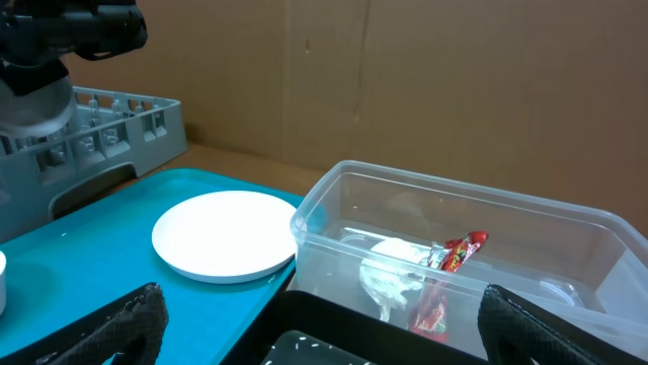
### What side-to-side motion aligns the claw with the teal plastic tray at (84, 259)? Roughly is fine. Tell me briefly.
Approximately 27 cm left.

### How far does the hand have to reach forward to get level with the teal plastic tray at (84, 259)? Roughly is fine. Tell me briefly.
Estimated 23 cm.

